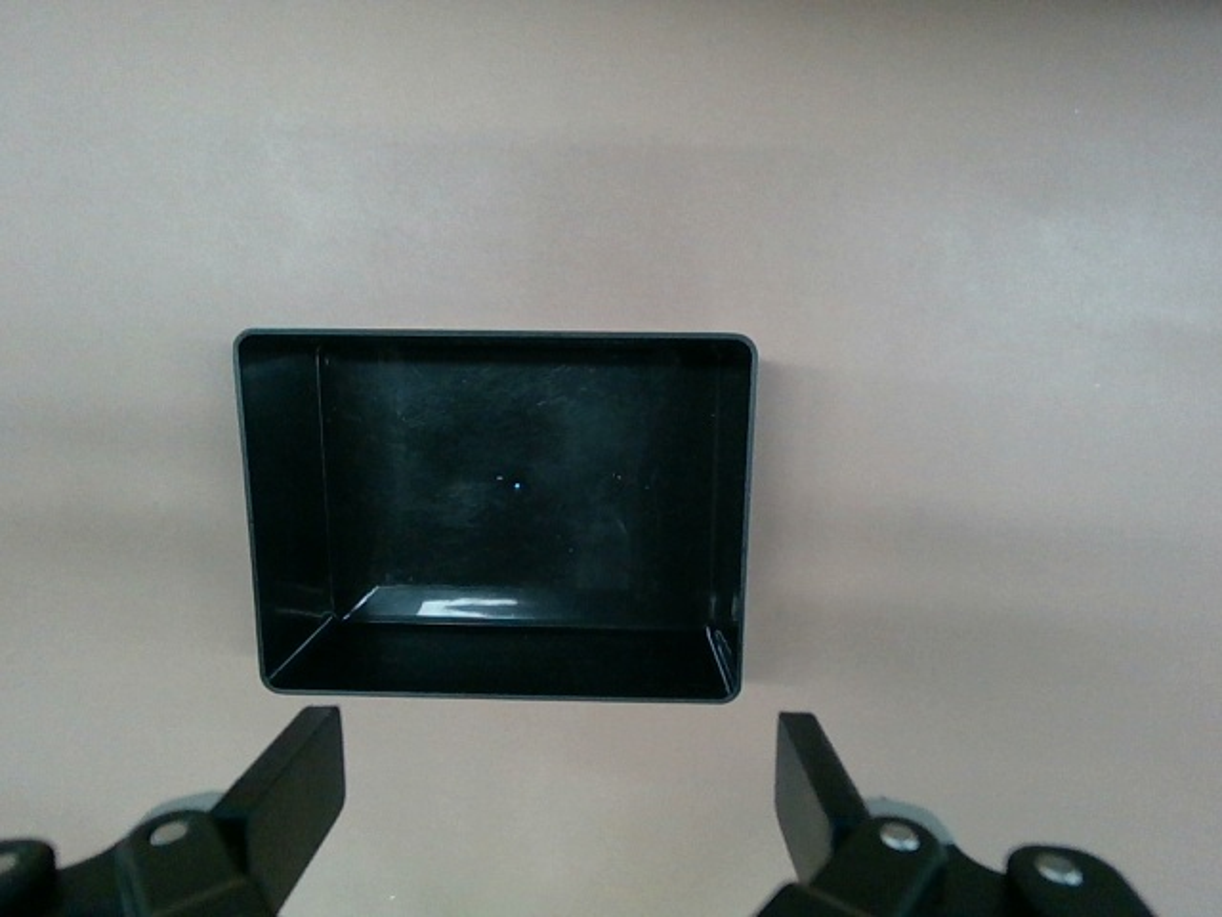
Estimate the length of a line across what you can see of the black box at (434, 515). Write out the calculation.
True span ≈ 33.3 cm
Edges: (249, 513), (747, 519)
Span in pixels = sqrt((747 - 249)^2 + (519 - 513)^2) = 498 px
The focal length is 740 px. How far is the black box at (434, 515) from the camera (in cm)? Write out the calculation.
Depth = focal length * true span / span in pixels = 740 * 33.3 / 498 = 49.5 cm
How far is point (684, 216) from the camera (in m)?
0.523
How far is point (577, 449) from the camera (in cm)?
54.5
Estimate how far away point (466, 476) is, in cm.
55.2
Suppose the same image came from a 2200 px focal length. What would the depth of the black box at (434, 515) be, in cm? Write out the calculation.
Depth = focal length * true span / span in pixels = 2200 * 33.3 / 498 = 147.1 cm
